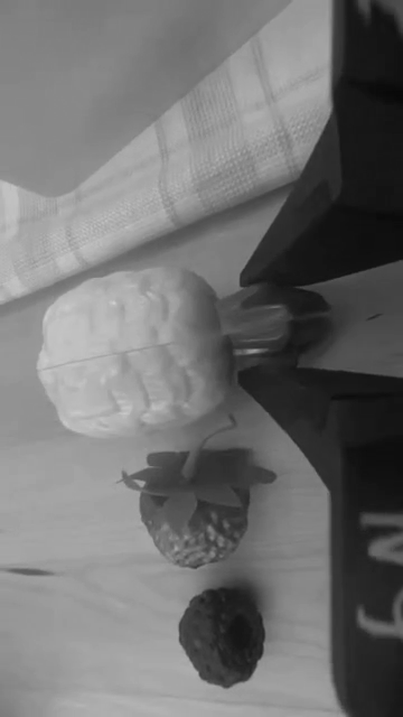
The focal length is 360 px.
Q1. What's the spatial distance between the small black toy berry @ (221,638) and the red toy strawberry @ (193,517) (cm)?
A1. 3.6 centimetres

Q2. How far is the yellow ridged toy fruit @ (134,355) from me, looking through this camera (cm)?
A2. 9.0 centimetres

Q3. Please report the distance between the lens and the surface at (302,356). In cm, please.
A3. 11.0 centimetres

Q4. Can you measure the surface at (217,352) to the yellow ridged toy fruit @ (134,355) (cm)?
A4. 2.1 centimetres

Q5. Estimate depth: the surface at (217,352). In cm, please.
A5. 9.4 centimetres

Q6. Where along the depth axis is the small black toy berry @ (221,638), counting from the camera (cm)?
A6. 9.9 centimetres

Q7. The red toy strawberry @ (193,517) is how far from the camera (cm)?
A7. 9.6 centimetres

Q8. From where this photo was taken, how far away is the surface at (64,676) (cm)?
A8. 13.5 centimetres

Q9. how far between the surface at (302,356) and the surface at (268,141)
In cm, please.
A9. 6.6 centimetres

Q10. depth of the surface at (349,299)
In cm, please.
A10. 10.6 centimetres

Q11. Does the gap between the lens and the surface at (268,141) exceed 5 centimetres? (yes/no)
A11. yes

